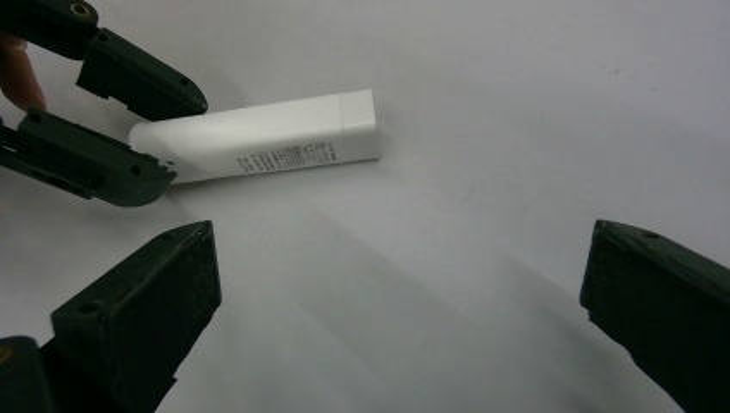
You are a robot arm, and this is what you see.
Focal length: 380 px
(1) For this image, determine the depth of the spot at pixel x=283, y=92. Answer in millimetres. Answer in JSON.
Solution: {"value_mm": 167}
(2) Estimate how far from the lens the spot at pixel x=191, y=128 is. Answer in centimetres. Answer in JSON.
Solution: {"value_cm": 13.3}
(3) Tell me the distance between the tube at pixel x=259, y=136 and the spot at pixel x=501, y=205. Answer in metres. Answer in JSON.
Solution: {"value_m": 0.087}
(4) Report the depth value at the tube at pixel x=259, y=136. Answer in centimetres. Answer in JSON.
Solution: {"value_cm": 13.0}
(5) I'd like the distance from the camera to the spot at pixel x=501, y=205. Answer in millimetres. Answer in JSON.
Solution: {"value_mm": 128}
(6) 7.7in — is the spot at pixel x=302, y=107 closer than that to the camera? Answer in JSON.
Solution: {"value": true}
